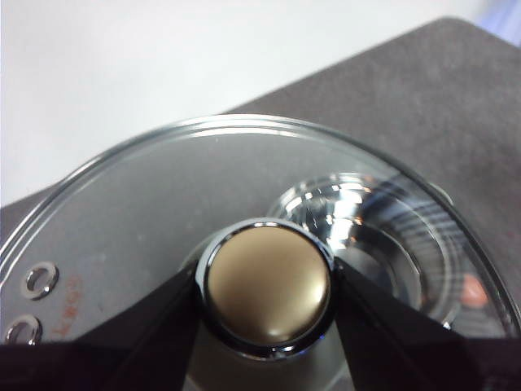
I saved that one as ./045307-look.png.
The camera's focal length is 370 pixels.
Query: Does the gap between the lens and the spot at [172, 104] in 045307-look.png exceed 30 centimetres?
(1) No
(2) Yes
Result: (2) Yes
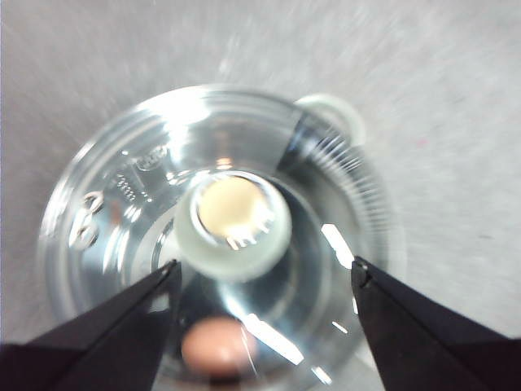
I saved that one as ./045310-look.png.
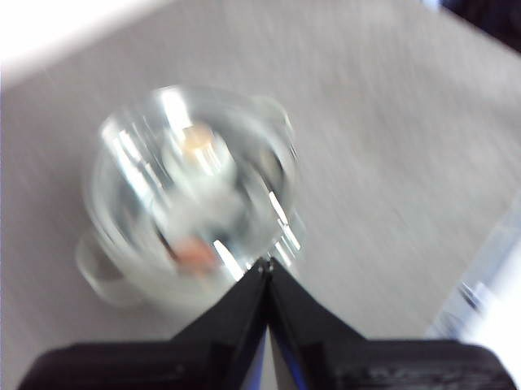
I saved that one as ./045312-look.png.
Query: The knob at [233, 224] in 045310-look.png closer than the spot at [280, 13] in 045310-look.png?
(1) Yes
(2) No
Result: (1) Yes
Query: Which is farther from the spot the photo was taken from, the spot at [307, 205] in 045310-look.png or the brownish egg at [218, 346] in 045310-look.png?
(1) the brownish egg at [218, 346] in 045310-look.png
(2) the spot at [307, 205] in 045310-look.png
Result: (2) the spot at [307, 205] in 045310-look.png
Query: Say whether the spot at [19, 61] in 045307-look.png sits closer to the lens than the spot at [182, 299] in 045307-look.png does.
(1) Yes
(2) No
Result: (2) No
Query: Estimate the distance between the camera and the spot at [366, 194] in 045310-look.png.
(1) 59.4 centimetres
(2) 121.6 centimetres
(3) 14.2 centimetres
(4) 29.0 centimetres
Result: (4) 29.0 centimetres
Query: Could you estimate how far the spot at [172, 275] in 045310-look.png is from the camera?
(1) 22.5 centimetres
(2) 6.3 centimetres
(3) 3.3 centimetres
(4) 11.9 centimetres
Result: (4) 11.9 centimetres
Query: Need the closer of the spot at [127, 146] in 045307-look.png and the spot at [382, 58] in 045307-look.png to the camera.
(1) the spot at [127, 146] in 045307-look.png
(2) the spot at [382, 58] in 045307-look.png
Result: (1) the spot at [127, 146] in 045307-look.png
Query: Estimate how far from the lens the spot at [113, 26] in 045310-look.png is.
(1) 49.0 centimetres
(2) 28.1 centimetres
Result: (1) 49.0 centimetres
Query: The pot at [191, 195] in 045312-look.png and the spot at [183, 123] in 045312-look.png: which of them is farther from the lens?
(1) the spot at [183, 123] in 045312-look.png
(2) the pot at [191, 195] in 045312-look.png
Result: (1) the spot at [183, 123] in 045312-look.png
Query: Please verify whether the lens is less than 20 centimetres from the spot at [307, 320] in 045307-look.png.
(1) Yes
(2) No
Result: (1) Yes
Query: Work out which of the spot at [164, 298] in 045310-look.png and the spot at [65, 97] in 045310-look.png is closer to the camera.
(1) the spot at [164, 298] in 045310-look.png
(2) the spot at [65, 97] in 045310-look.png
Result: (1) the spot at [164, 298] in 045310-look.png
